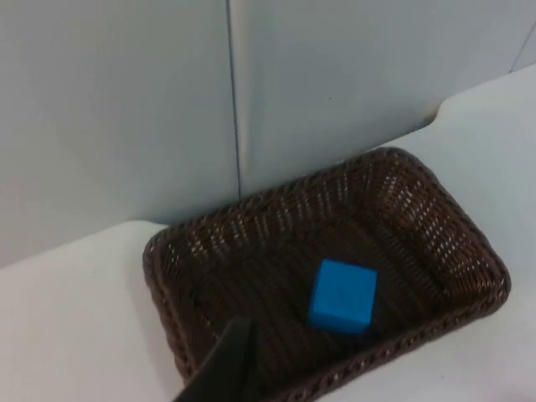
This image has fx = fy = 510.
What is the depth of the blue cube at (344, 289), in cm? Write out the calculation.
True size ~ 6.0 cm
Edges: (336, 330), (349, 265)
Apparent size = sqrt((349 - 336)**2 + (330 - 265)**2) = 66 px
Distance = focal length * true size / apparent size = 510 * 6.0 / 66 = 46.4 cm
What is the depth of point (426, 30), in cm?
53.9
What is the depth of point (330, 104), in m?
0.56
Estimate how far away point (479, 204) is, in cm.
57.8
